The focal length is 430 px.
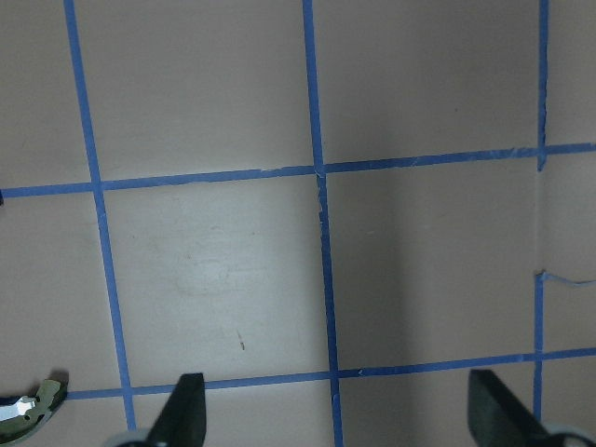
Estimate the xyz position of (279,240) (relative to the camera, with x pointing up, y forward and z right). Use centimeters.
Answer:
(-2.0, 47.6, -2.5)

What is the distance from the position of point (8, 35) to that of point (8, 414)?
1.318ft

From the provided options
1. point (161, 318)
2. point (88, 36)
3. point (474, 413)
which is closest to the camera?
point (474, 413)

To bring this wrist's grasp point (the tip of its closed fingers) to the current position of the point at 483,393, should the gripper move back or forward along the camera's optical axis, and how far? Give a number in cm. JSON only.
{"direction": "back", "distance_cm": 2.8}

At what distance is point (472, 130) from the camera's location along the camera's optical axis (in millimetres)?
462

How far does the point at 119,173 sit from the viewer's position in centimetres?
45.8

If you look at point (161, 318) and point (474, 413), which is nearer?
point (474, 413)

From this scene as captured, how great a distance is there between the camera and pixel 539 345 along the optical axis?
50.6cm

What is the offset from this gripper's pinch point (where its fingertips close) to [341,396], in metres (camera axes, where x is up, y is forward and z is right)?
(-0.147, 0.348, 0.034)

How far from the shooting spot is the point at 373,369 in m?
0.504

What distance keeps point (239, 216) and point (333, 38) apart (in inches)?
8.27

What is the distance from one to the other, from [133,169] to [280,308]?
22.0 centimetres

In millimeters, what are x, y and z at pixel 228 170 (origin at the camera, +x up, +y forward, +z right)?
(56, 461, -79)

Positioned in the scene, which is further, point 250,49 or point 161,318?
point 161,318

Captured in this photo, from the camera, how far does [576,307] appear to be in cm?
50.0

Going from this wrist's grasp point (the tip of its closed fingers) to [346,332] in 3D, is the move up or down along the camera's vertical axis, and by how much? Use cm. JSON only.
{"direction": "down", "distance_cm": 6.8}

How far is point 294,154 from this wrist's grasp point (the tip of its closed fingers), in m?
0.328

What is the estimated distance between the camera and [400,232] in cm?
47.8

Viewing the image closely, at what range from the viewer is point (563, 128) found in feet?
1.525

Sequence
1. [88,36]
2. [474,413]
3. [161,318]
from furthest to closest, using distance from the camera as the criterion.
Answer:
[161,318] > [88,36] > [474,413]

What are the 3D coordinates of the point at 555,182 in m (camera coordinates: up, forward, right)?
(0.044, 0.475, 0.280)

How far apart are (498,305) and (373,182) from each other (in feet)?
0.676

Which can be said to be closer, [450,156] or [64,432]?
[450,156]

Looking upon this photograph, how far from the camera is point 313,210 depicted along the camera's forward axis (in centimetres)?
47.1

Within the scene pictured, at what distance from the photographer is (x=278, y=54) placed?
0.443 m

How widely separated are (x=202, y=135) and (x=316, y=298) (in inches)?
8.57

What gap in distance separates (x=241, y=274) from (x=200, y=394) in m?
0.342
